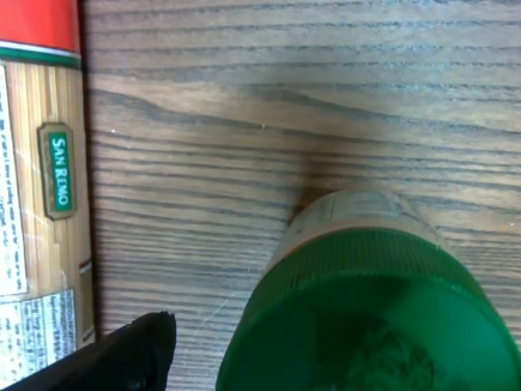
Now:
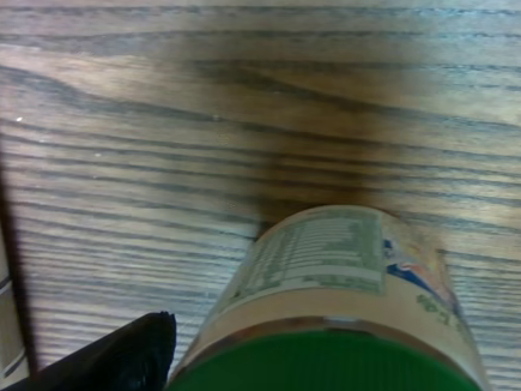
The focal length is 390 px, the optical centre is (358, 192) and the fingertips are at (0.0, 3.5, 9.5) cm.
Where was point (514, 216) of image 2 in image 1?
[488, 196]
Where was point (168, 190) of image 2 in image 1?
[223, 183]
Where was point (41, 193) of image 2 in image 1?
[123, 189]
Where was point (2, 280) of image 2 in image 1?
[87, 260]
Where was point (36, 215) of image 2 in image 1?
[117, 206]
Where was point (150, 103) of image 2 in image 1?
[214, 116]
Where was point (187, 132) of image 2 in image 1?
[240, 137]
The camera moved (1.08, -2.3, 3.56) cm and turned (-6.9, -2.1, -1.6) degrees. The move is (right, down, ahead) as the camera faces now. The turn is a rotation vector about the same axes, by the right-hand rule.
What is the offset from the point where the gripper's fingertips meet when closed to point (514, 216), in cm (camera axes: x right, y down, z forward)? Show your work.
In image 1: (488, 196)
Lens distortion: small
Without the rotation = (488, 196) rotated by (6.9, 2.1, 1.6) degrees = (505, 153)
Shift in y = 153 - 216 = -63 px
Pixels from centre = 153 - 192 = -39 px
Depth = (focal length · move down - pixels from centre · move ahead) / shift = (390 · (-2.3) - (-39) · 3.56) / (-63) = (-897 - (-138.84)) / (-63) = -758.16 / (-63) = 12.0 cm
Right of the camera = (x - centre x) · depth / focal length = (514 - 358) · 12.0 / 390 = 4.8 cm
Down from the camera = (y - centre y) · depth / focal length = (216 - 192) · 12.0 / 390 = 0.7 cm
Offset = (right, down, depth) - fingertips = (4.8, 0.7, 12.0) - (0.0, 3.5, 9.5) = (4.8, -2.8, 2.5) cm
Is that point where the fingertips would close? no
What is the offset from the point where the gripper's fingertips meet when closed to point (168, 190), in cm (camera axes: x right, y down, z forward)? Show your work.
In image 1: (223, 183)
Lens distortion: small
Without the rotation = (223, 183) rotated by (6.9, 2.1, 1.6) degrees = (238, 132)
Shift in x = 238 - 168 = 70 px
Pixels from centre = 238 - 358 = -120 px
Depth = (focal length · move right - pixels from centre · move ahead) / shift = (390 · 1.08 - (-120) · 3.56) / 70 = (421.2 - (-427.2)) / 70 = 848.4 / 70 = 12.1 cm
Right of the camera = (x - centre x) · depth / focal length = (168 - 358) · 12.1 / 390 = -5.9 cm
Down from the camera = (y - centre y) · depth / focal length = (190 - 192) · 12.1 / 390 = -0.1 cm
Offset = (right, down, depth) - fingertips = (-5.9, -0.1, 12.1) - (0.0, 3.5, 9.5) = (-5.9, -3.6, 2.6) cm
Is that point where the fingertips would close? no
